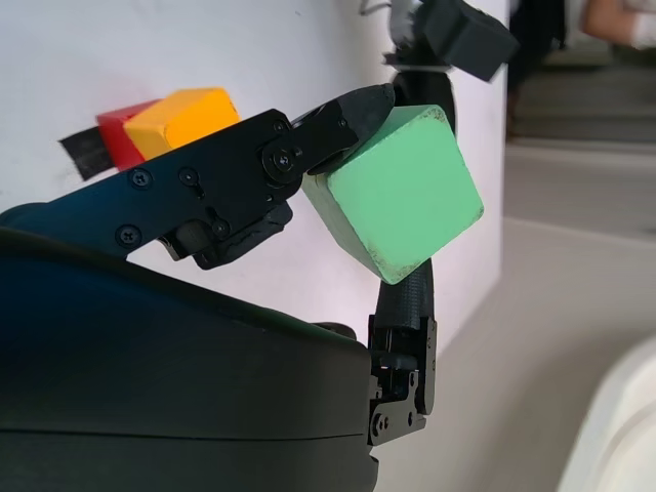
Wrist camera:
> Which is the closer of the two, the surface at [626, 302] or the surface at [78, 98]? Use a full sentence.
In this photo, of the surface at [626, 302] and the surface at [78, 98], the one closer to the camera is the surface at [78, 98].
> Point to a yellow block. It may not be in the frame, in which case answer None.
[189, 114]
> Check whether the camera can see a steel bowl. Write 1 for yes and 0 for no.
0
